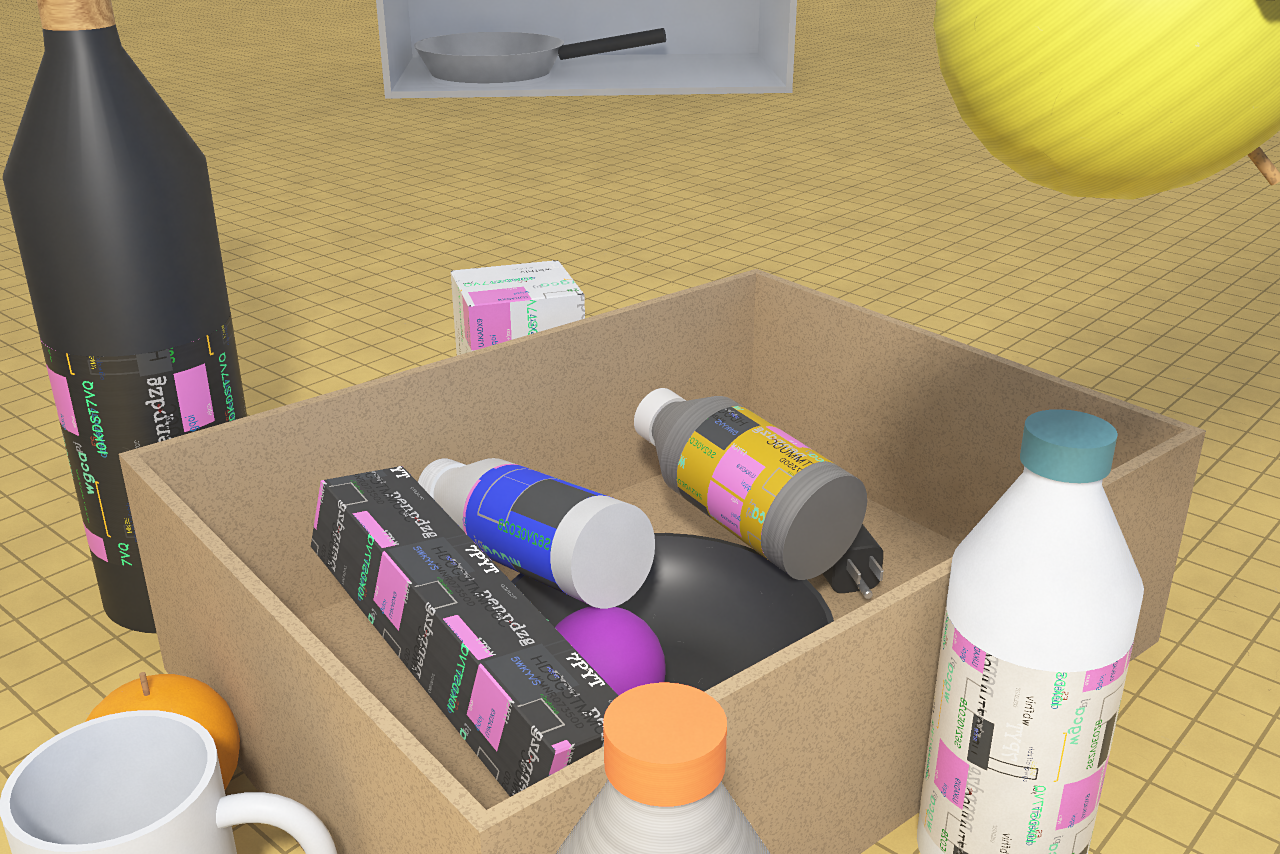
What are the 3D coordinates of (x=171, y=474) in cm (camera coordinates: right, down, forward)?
(-21.6, 2.2, 56.8)

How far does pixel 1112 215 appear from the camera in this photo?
130.1 cm

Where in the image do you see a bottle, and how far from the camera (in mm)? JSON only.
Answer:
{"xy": [755, 480], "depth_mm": 590}

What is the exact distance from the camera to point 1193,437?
1.862 ft

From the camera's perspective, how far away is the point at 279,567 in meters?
0.623

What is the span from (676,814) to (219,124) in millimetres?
1607

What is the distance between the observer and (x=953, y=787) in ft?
1.524

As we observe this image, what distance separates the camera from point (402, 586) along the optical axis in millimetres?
504

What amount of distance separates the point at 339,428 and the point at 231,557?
0.491ft

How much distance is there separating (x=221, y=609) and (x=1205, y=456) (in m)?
0.627

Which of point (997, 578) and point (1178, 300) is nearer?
point (997, 578)

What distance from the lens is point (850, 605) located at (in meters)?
0.651

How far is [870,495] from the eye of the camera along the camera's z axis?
0.751 metres

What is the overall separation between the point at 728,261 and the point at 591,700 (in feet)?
2.479

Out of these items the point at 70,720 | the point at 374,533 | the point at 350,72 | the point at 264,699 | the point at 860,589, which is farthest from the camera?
the point at 350,72

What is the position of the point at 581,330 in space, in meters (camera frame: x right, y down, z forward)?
(-0.033, -0.055, 0.698)

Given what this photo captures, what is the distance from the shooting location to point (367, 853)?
434 millimetres

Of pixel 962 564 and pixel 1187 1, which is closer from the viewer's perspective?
pixel 1187 1
